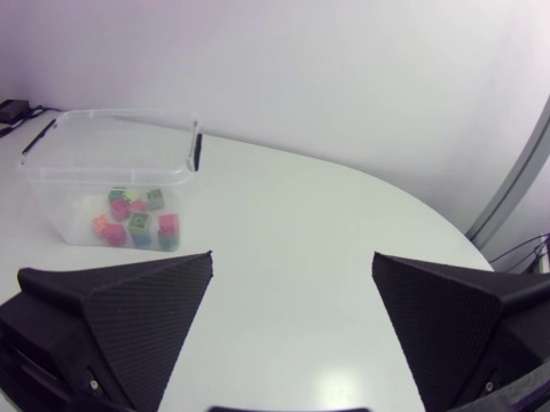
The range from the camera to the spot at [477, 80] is 49.6 centimeters.
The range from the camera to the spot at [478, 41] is 42.2 centimeters.
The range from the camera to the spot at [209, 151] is 64.8 centimeters.
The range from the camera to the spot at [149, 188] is 30.2 centimeters.
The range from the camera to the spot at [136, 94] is 65.2 centimeters.
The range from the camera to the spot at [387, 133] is 65.6 centimeters.
